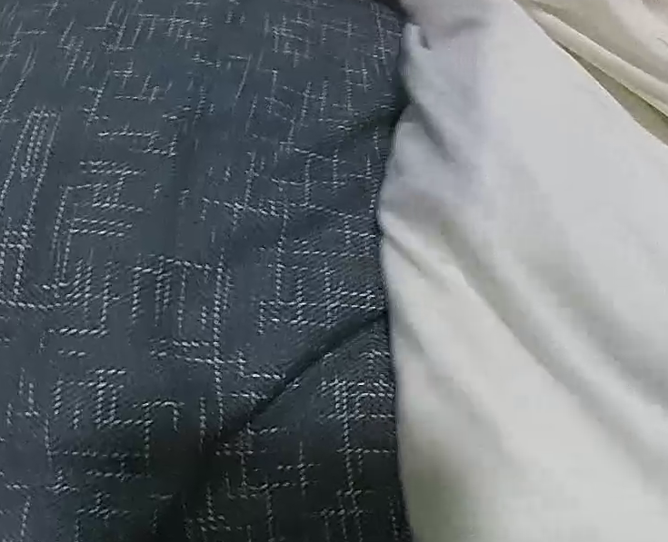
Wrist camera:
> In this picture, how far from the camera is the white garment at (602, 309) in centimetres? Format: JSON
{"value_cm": 13.9}
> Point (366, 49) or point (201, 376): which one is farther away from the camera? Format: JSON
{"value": "point (366, 49)"}
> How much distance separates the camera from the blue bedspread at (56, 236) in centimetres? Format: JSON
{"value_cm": 12.3}
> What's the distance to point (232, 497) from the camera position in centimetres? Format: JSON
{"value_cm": 11.6}
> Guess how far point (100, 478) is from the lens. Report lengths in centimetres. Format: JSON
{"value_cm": 10.7}
